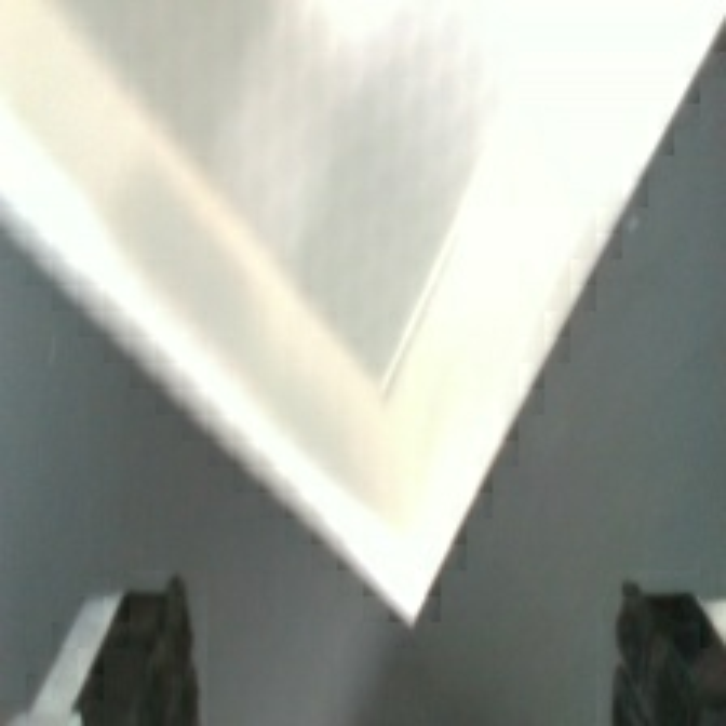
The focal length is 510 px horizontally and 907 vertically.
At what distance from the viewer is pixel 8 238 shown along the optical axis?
11.2 cm

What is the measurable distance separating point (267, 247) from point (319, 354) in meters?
0.020

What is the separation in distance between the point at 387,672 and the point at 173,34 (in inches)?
4.47

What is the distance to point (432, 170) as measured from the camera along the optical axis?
0.394 feet

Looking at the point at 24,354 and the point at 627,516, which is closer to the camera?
the point at 24,354

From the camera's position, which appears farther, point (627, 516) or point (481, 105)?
point (627, 516)

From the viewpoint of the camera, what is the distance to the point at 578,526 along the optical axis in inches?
5.97

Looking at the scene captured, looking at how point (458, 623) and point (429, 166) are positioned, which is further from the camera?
point (458, 623)

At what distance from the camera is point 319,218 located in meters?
0.120

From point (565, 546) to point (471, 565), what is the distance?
1.13 inches

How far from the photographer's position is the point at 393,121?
0.382 feet

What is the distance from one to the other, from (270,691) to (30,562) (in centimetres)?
6.6

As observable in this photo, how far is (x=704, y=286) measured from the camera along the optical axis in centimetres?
13.8

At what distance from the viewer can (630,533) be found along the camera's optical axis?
155mm

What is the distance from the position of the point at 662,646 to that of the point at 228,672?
11.4cm

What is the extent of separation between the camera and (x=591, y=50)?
11.8cm

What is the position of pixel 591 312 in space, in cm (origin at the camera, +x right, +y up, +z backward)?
(5.9, 0.7, -13.6)

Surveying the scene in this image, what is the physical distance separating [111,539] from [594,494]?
133 mm

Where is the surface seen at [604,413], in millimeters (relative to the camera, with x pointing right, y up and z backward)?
(66, -9, -143)

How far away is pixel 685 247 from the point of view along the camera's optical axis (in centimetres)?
13.5

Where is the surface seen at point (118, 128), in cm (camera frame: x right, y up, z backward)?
(-5.3, 2.8, -11.0)
